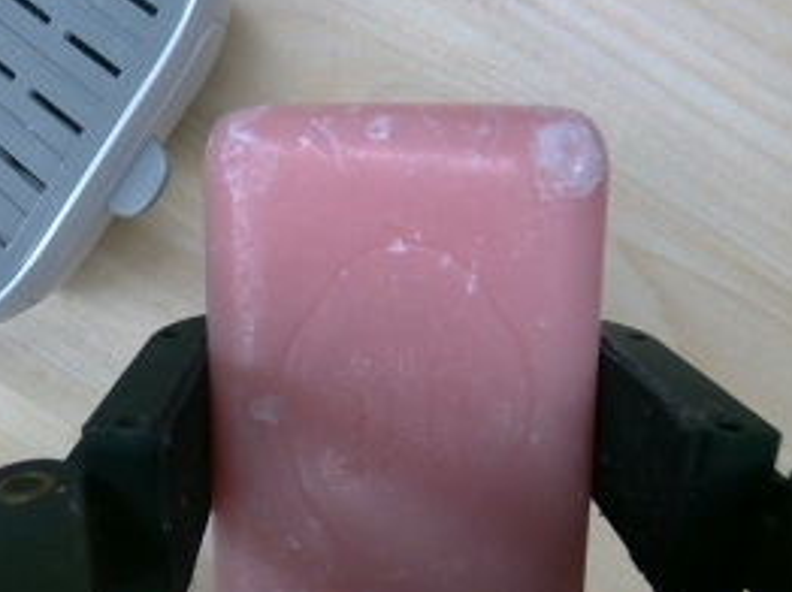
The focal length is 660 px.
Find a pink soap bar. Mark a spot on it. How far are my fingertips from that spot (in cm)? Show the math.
Where the fingertips would meet: pixel (389, 361), depth ≈ 11.2 cm
Pink soap bar: pixel (406, 218), depth ≈ 7.9 cm
Ahead = object depth - fingertip depth = 7.9 - 11.2 = -3.3 cm
Right of the fingertips ≈ -0.1 cm
Down from the fingertips ≈ -1.9 cm
Total distance = √(ahead² + right² + down²) = √((-3.3)² + (-0.1)² + (-1.9)²) = 3.8 cm
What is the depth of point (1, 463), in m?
0.213
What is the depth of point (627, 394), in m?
0.081
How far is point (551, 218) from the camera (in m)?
0.078
